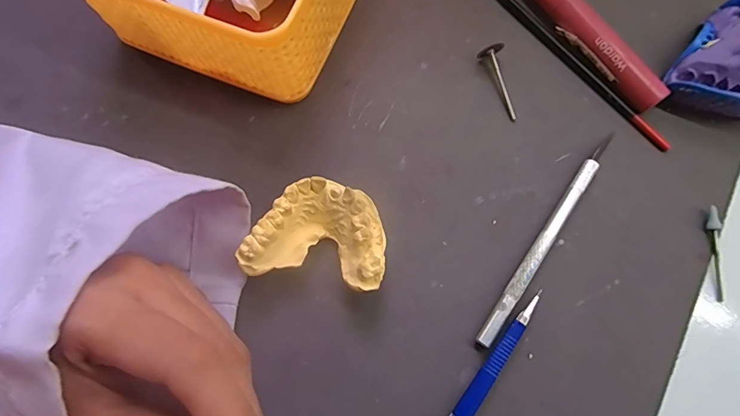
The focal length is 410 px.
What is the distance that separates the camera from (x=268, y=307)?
21.5 centimetres

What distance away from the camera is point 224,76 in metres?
0.240

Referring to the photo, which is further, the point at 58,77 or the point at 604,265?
the point at 58,77

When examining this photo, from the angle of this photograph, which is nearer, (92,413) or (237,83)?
(92,413)

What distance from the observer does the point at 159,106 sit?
248mm

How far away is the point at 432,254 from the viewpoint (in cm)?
22.2

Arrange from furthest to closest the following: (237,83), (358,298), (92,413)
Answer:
(237,83), (358,298), (92,413)

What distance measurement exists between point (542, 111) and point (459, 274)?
10.6 centimetres

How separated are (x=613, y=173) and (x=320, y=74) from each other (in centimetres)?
17.6

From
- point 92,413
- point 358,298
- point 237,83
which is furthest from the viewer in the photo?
point 237,83

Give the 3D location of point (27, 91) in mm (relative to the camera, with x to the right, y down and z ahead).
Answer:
(-207, -71, 250)

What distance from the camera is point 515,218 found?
0.737 feet

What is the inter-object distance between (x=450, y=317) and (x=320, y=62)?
0.160 metres

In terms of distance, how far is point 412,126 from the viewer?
0.240 metres

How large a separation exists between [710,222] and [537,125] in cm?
10.1

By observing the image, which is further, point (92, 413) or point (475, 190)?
point (475, 190)

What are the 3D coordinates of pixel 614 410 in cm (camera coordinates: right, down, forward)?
(11.8, 9.8, 19.9)

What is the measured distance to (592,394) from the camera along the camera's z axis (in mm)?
202

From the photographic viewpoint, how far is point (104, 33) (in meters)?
0.258

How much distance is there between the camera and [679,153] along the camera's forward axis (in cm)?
23.1

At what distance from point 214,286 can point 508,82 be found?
0.658ft

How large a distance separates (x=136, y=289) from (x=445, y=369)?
0.479ft

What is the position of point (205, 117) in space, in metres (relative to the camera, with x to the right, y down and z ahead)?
(-0.097, -0.053, 0.244)
